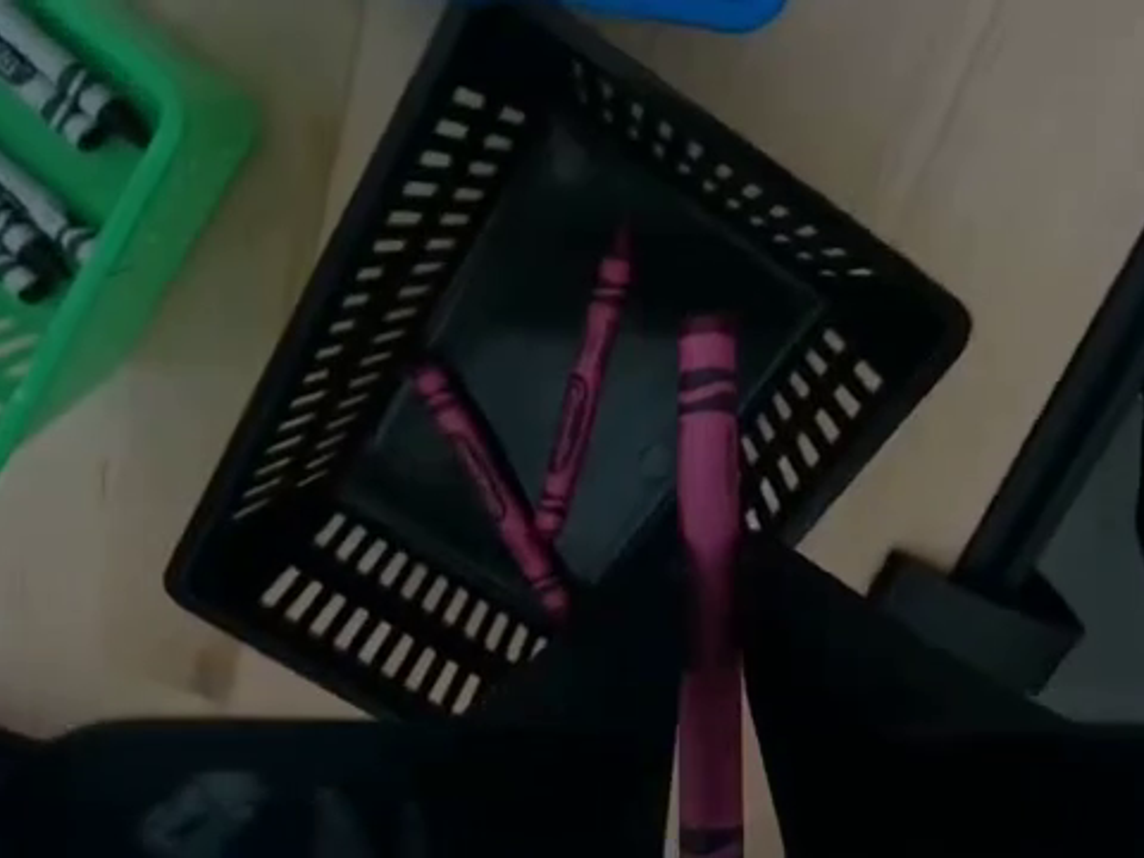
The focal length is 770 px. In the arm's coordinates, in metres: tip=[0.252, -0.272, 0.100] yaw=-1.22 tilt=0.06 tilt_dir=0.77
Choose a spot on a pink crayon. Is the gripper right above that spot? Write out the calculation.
Pink crayon: at (704, 511)
Going straight down, the gripper lands at: (693, 393)
Error right in the image ≈ -0.002 m
Error up in the image ≈ 0.011 m, ignoring height (the point only appears below the landing spot because of the viewpoint)
Image right, in the arm's axes = (cos(yaw), sin(yaw)) = (cos(-1.22), sin(-1.22)) = (0.344, -0.939)
Image up, in the arm's axes = (-sin(yaw), cos(yaw)) = (0.939, 0.344)
Move = error right × image right + error up × image up = -0.002 × (0.344, -0.939) + 0.011 × (0.939, 0.344) = (0.010, 0.006) m
New position = tip + move = (0.252, -0.272) + (0.010, 0.006) = (0.262, -0.266) m
Distance to move = √(0.010² + 0.006²) = 0.012 m
Lined up (within 0.02 m)? 0.012 < 0.02, so yes
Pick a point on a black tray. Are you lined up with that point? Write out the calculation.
Black tray: at (830, 394)
Going straight down, the gripper lands at: (693, 393)
Error right in the image ≈ 0.031 m
Error up in the image ≈ 0.008 m
Image right, in the arm's axes = (cos(yaw), sin(yaw)) = (cos(-1.22), sin(-1.22)) = (0.344, -0.939)
Image up, in the arm's axes = (-sin(yaw), cos(yaw)) = (0.939, 0.344)
Move = error right × image right + error up × image up = 0.031 × (0.344, -0.939) + 0.008 × (0.939, 0.344) = (0.018, -0.026) m
New position = tip + move = (0.252, -0.272) + (0.018, -0.026) = (0.270, -0.298) m
Distance to move = √(0.018² + (-0.026)²) = 0.032 m
Lined up (within 0.02 m)? 0.032 ≥ 0.02, so no
